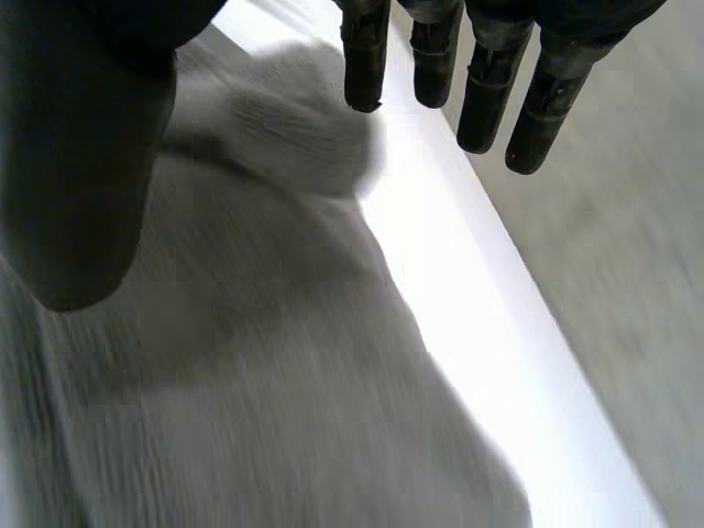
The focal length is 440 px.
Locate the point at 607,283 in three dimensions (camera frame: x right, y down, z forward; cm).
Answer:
(35.0, 3.1, 58.0)

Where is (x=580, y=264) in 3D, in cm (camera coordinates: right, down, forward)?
(32.3, 0.6, 60.1)

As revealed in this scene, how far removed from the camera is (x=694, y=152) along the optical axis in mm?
525

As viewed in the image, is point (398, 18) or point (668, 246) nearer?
point (668, 246)

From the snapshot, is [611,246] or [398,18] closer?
[611,246]

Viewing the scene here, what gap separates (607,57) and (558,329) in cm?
37.8

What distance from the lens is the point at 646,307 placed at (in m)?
0.553

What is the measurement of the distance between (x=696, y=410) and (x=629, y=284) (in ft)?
0.543

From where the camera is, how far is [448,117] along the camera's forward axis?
28.32 inches

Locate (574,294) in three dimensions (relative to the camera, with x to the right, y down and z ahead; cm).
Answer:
(31.8, 4.8, 60.5)

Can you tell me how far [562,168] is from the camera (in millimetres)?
617

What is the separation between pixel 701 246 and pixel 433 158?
1.121 ft

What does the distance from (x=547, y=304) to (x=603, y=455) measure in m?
0.206

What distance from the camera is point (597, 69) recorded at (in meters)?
0.591

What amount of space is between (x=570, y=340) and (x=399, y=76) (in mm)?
461

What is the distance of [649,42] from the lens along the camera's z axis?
0.556 metres

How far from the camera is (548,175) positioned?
2.066 feet

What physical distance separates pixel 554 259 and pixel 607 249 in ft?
0.223

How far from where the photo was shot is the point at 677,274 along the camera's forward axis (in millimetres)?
533

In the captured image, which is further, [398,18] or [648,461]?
[398,18]

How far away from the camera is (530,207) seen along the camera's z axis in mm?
644
